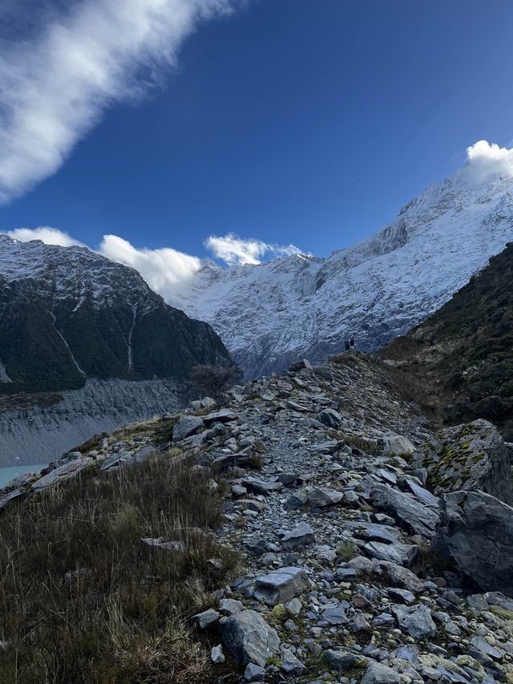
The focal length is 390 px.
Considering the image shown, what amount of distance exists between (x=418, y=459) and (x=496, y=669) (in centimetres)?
686

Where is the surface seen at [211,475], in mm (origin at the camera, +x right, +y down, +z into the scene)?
(-984, 2909, 8398)

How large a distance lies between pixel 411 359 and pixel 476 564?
33231 millimetres

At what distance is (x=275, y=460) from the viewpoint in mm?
9578

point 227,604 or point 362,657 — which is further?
point 227,604

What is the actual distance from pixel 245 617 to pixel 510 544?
3.77 meters

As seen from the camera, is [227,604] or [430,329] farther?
[430,329]

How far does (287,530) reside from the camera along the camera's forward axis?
6043mm

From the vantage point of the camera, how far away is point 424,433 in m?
18.1

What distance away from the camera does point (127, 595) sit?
13.7ft

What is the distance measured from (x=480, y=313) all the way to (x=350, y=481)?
1650 inches

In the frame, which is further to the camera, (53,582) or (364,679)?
(53,582)

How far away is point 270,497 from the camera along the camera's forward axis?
753 centimetres

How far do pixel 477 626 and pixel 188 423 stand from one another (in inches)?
443

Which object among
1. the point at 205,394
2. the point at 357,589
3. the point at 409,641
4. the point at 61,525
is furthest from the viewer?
the point at 205,394

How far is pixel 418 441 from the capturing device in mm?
16453

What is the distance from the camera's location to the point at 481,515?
5496 millimetres

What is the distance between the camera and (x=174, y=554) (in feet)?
16.2

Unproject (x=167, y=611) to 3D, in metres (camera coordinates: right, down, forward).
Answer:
(-0.94, 2.83, 4.07)

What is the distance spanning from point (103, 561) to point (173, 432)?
9.52 m

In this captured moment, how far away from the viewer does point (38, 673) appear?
3180mm

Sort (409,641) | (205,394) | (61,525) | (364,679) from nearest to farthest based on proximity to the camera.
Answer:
(364,679)
(409,641)
(61,525)
(205,394)

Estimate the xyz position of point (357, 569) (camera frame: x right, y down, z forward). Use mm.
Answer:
(1263, 2858, 4852)
